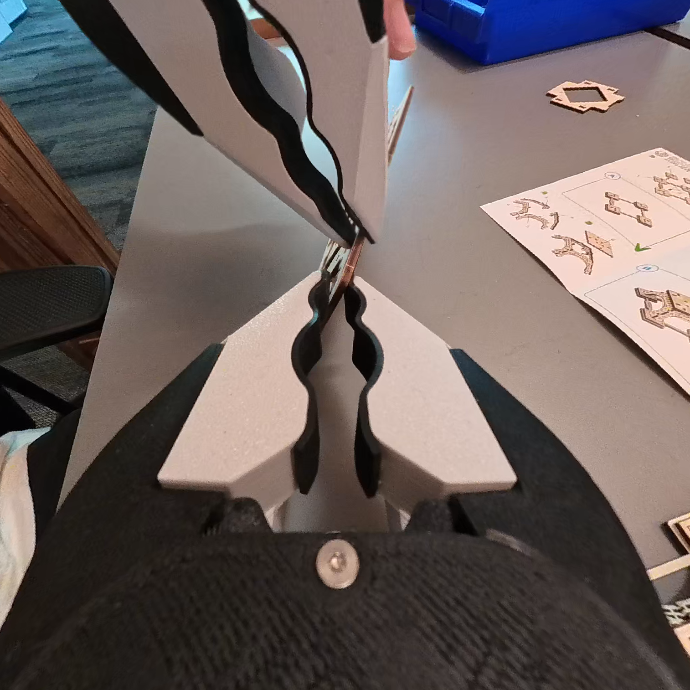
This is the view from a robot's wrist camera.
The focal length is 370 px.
**From this vantage point, how far off is the wooden strip at (x=342, y=266)?**
14.1 cm.

**Based on this photo, what's the distance between the wooden strip at (x=342, y=266) and the spot at pixel (x=242, y=251)?**
13.7 cm.

**Could you estimate how far the spot at pixel (x=375, y=377) is from the camera?**
8.7 cm.

